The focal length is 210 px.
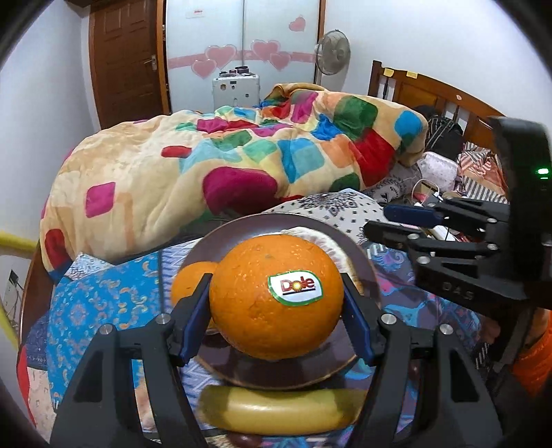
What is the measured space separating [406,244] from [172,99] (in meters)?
2.02

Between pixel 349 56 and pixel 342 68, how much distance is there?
14.5 centimetres

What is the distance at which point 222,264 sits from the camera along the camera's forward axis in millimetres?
98

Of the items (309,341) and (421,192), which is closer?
(309,341)

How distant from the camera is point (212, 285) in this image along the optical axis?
0.09 meters

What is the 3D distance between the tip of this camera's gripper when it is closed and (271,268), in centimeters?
4.9

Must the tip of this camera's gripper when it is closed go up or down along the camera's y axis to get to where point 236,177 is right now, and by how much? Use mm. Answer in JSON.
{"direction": "up", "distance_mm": 117}

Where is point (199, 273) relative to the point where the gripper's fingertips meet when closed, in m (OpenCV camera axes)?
(-0.060, 0.005, 0.022)

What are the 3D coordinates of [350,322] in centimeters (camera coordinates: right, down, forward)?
(3.3, 4.5, 8.4)

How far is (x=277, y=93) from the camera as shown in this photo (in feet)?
3.08

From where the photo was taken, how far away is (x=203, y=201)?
38.4 centimetres

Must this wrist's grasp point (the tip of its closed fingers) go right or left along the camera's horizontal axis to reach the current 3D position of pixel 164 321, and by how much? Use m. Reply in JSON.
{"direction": "left", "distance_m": 0.044}

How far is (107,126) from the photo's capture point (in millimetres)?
1705

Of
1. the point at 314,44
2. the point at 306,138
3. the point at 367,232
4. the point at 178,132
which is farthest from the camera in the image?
the point at 314,44

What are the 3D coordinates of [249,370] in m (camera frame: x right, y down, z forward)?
(-0.021, 0.114, 0.132)

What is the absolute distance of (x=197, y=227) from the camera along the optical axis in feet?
1.31

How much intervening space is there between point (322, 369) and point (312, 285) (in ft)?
0.33

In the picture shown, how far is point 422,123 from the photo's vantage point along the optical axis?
472 millimetres

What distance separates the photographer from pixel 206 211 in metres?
0.39

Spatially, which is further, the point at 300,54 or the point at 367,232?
the point at 300,54

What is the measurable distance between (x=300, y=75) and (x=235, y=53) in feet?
2.26

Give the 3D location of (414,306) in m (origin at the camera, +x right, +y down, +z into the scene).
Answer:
(0.149, 0.091, 0.180)

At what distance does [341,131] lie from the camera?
0.61 metres

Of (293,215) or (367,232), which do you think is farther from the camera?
(293,215)

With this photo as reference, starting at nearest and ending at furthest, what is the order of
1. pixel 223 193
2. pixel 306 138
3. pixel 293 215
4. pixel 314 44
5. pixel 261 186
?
pixel 293 215, pixel 223 193, pixel 261 186, pixel 306 138, pixel 314 44

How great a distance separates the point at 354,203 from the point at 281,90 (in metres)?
0.88

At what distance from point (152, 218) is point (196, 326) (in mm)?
364
